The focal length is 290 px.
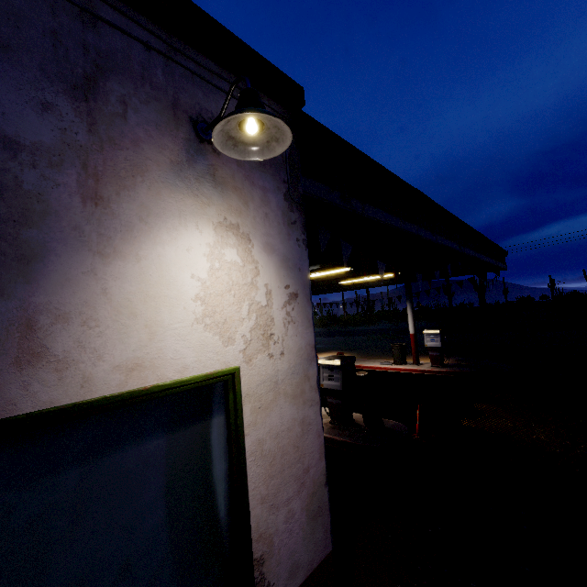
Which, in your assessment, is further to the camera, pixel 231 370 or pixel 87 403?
pixel 231 370

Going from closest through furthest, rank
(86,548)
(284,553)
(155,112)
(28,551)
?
1. (28,551)
2. (86,548)
3. (155,112)
4. (284,553)

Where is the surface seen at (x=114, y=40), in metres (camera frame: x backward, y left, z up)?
(-1.69, 1.03, 1.45)

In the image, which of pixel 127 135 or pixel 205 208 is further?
pixel 205 208

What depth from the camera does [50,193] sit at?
55.1 inches

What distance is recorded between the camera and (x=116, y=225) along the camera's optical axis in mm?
1592

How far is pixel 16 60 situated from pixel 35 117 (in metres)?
0.26

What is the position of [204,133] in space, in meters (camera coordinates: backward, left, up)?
(-2.06, 0.62, 1.12)

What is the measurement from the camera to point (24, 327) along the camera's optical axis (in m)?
1.28

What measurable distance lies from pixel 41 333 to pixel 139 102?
1.41 metres

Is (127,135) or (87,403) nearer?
(87,403)

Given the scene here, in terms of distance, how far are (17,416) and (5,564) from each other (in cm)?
60

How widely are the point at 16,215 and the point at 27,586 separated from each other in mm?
1586

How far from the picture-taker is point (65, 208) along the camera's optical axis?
4.71 feet

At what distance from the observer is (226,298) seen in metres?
2.05

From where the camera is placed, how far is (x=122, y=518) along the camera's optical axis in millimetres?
1515

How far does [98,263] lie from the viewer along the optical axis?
1.51 m

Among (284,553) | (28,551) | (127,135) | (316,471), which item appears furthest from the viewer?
(316,471)

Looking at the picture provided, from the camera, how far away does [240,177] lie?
7.45ft

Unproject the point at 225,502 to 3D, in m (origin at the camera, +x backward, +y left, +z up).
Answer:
(-1.94, 0.45, -1.38)

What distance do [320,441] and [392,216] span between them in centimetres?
320

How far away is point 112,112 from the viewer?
164 cm

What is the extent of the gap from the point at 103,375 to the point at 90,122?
1326 mm
